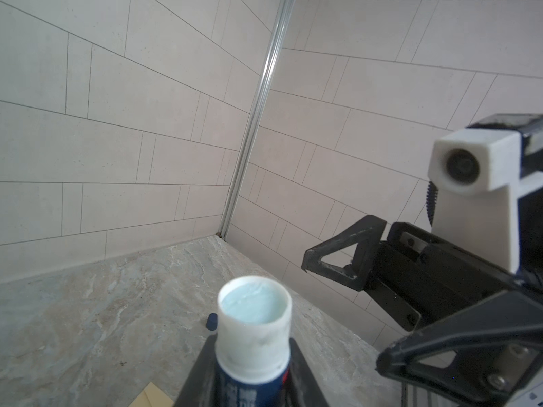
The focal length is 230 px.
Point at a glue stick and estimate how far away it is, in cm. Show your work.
Location: (254, 300)
Endpoints: (216, 340), (289, 343)
Span in pixels = sqrt((289 - 216)^2 + (343 - 340)^2) = 73 px
Actual span ≈ 2.3 cm
Distance from the camera = focal length * actual span / span in pixels = 230 * 2.3 / 73 = 7.2 cm
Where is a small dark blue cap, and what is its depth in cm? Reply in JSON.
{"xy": [211, 324], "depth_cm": 50.8}
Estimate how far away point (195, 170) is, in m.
0.759
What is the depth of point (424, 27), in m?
0.570
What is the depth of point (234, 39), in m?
0.666
